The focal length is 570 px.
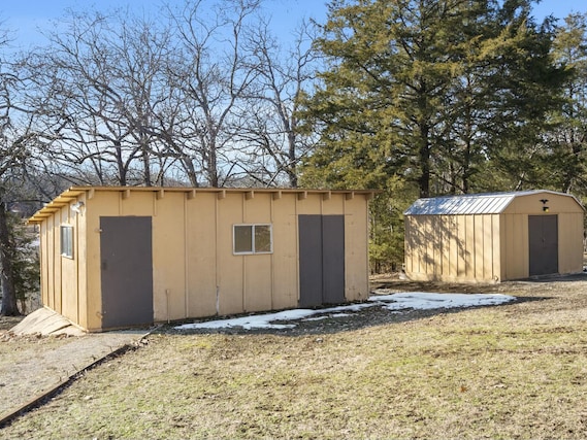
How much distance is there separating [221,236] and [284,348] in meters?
3.57

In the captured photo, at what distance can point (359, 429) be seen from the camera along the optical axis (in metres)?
4.19

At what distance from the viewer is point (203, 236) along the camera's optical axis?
10277 mm

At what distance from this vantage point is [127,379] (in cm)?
609

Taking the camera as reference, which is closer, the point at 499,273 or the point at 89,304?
the point at 89,304

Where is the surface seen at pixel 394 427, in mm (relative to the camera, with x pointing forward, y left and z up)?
(4194, -748, -1533)

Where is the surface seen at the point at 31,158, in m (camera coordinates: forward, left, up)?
(14.98, 6.81, 1.61)

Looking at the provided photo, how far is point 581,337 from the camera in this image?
22.1ft

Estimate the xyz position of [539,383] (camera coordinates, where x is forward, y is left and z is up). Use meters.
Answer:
(4.98, -2.17, -1.45)

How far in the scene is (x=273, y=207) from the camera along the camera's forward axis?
10927mm

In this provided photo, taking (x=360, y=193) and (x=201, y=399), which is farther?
(x=360, y=193)

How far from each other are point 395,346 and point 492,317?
2536 millimetres

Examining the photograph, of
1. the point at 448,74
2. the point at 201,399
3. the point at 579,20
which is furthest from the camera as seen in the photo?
the point at 579,20

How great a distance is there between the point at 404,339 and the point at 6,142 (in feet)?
39.7

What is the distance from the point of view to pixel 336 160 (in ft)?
59.4

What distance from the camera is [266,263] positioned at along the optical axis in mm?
10867

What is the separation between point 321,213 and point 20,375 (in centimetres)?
639

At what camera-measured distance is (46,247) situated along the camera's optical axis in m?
13.0

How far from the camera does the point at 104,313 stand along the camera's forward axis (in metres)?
9.34

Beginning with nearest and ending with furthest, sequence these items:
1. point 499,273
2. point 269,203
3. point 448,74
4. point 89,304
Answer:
point 89,304 → point 269,203 → point 499,273 → point 448,74

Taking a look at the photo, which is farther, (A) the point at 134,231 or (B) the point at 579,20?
(B) the point at 579,20

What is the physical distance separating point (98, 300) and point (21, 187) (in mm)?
7665

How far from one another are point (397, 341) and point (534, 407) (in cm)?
299
